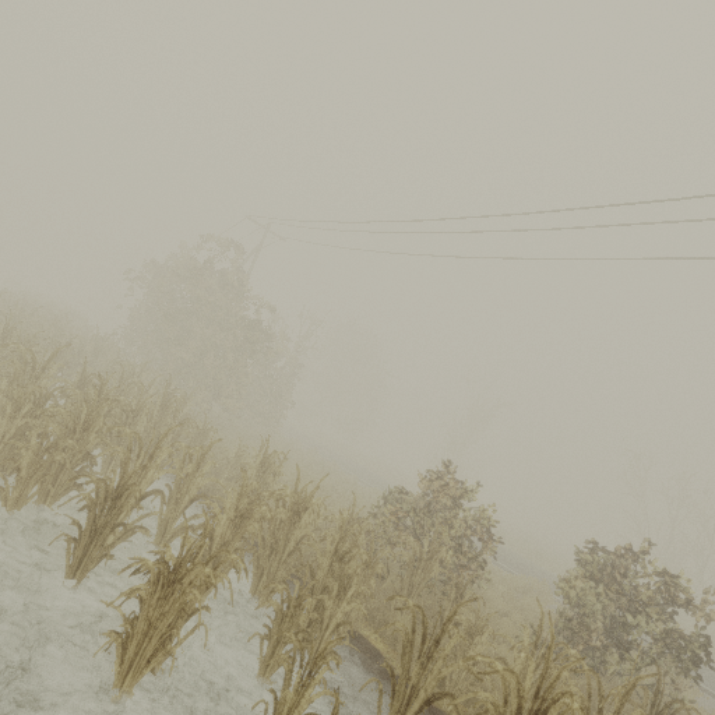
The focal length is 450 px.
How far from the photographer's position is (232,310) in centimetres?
1931

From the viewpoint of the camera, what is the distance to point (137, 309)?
23.1m

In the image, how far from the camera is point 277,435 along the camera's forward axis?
2507 cm

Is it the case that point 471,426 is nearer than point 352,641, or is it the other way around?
point 352,641

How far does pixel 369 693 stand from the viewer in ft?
17.0

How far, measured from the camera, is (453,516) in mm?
8715

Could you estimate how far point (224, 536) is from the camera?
5.61 metres

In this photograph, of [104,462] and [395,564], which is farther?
[395,564]

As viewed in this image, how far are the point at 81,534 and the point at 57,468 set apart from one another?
1.93 m

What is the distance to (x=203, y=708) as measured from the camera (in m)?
3.92

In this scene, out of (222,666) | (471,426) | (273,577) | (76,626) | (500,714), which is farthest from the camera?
(471,426)

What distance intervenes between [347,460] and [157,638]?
28842 mm

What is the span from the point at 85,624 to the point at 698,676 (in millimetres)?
9423

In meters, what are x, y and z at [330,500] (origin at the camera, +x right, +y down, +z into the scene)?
(-0.92, 4.90, 14.77)

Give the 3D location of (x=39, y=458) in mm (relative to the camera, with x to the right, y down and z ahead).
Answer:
(-4121, 1342, 5763)

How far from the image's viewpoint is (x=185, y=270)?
819 inches

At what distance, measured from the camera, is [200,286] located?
1935cm

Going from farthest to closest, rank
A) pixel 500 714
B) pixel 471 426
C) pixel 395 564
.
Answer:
pixel 471 426 > pixel 395 564 > pixel 500 714

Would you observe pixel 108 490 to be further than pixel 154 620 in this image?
Yes

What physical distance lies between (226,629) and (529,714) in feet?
12.0

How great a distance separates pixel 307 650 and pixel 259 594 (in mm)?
1535
